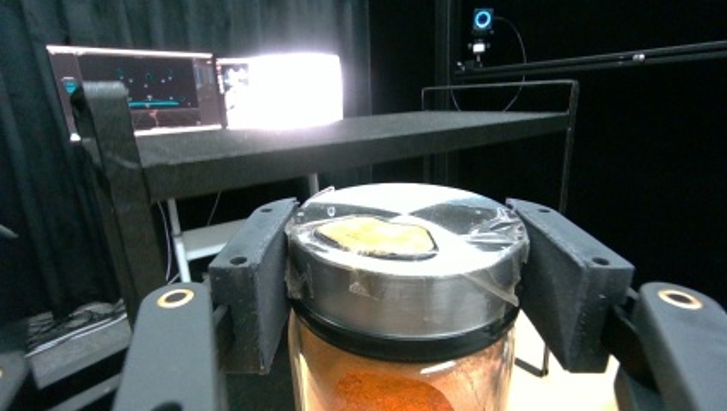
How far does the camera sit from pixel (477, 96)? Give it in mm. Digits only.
1466
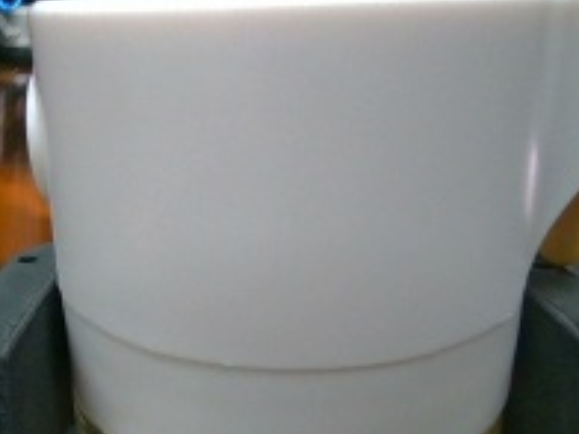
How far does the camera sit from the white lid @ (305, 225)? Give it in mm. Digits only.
59
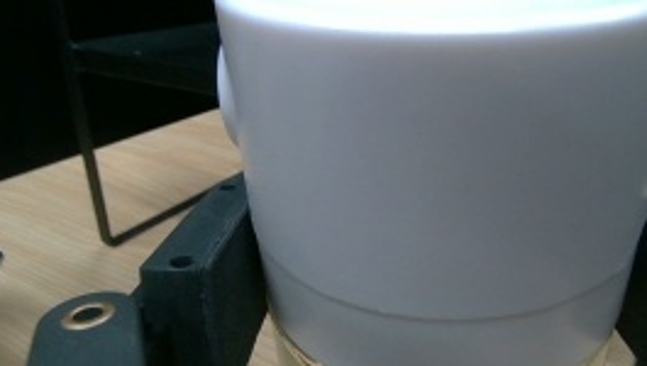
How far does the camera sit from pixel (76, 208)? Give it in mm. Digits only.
403
